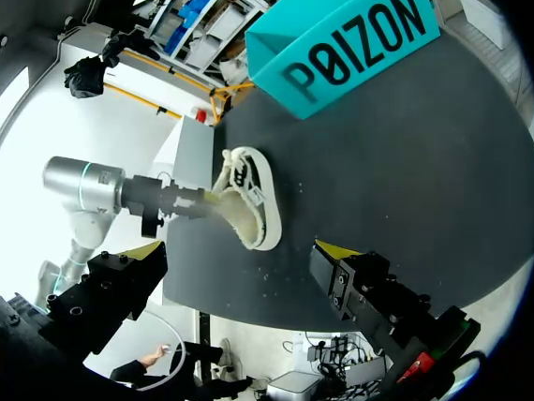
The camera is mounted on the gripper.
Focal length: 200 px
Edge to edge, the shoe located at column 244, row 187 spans 12.4 centimetres.
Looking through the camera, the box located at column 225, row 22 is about 162.4 centimetres away.
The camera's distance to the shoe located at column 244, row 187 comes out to 38.4 centimetres.
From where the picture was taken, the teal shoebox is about 27.7 centimetres away.
